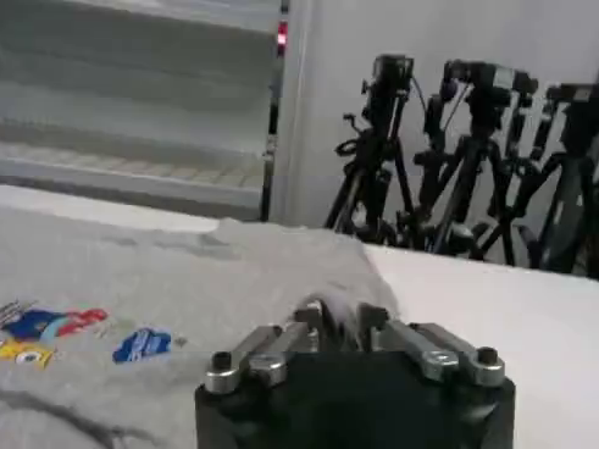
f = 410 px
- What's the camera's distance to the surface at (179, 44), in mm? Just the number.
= 1178
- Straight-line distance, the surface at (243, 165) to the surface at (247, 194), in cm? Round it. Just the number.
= 22
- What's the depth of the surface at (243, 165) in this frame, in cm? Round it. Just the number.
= 112
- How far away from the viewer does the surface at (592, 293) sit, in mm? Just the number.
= 459
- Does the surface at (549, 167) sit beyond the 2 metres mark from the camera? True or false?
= False
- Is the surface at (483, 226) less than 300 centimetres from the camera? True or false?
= True
